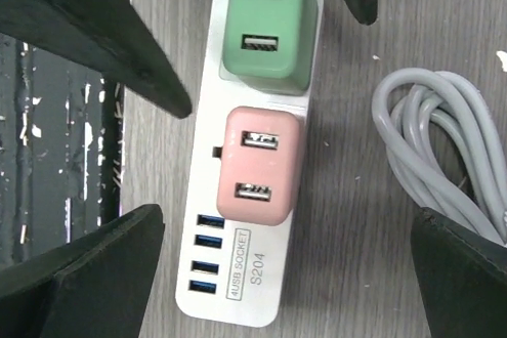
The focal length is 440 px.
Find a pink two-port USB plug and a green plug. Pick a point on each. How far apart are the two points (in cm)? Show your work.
Pink two-port USB plug: pixel (262, 155), depth ≈ 15.0 cm
Green plug: pixel (268, 50), depth ≈ 14.7 cm
Difference in the image plane ≈ 3.5 cm
Depth difference = 15.0 - 14.7 = 0.3 cm
Straight-line distance = √(difference in the image plane² + depth difference²) = √(3.5² + 0.3²) = 3.5 cm
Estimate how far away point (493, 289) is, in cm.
8.7
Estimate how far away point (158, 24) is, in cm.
22.6
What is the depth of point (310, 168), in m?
0.227
